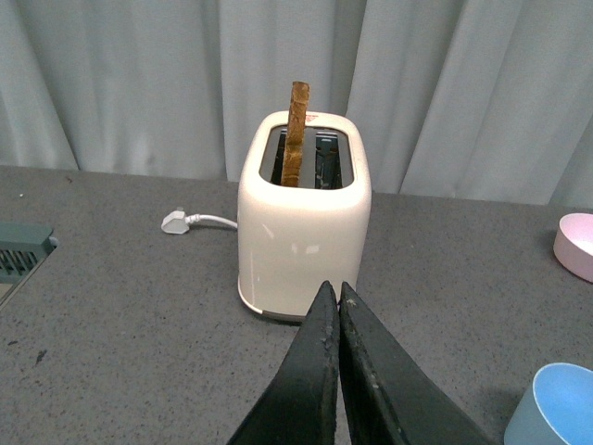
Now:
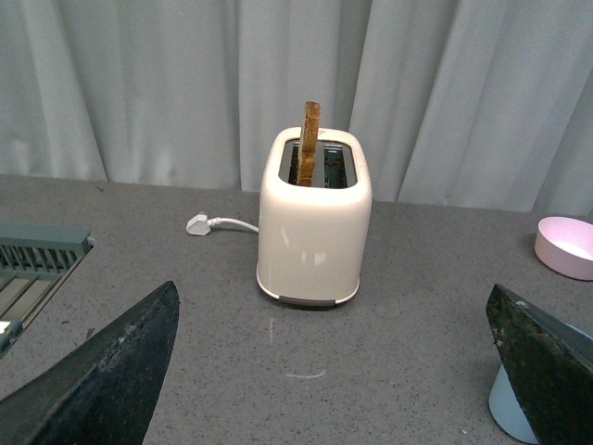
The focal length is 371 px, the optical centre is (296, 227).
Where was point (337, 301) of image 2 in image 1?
hidden
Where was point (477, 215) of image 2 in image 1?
[488, 209]
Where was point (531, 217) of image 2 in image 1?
[548, 211]
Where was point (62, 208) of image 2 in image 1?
[25, 201]
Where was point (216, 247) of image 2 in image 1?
[195, 247]
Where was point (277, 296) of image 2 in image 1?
[260, 310]
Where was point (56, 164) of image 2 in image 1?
[21, 151]
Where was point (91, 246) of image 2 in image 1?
[54, 246]
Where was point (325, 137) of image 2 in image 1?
[318, 123]
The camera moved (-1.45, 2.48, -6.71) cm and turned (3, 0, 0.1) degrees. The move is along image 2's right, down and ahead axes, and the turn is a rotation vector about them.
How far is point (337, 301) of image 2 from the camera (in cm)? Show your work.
Match in image 1: hidden, so can't triangulate
Estimated depth ≈ 45.5 cm
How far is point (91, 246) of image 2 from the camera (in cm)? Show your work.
Match in image 1: (54, 246)
Lens distortion: small
With the camera's turn undone = (54, 246) rotated by (-3, 0, -0.1) degrees = (53, 266)
Shift in x = 53 − 91 = -38 px
Pixels from centre = 53 − 296 = -243 px
Depth = (focal length × move right − pixels from centre × move ahead) ÷ shift = (371 × (-1.45) − (-243) × (-6.71)) ÷ (-38) = (-537.95 − 1630.53) ÷ (-38) = -2168.48 ÷ (-38) = 57.1 cm
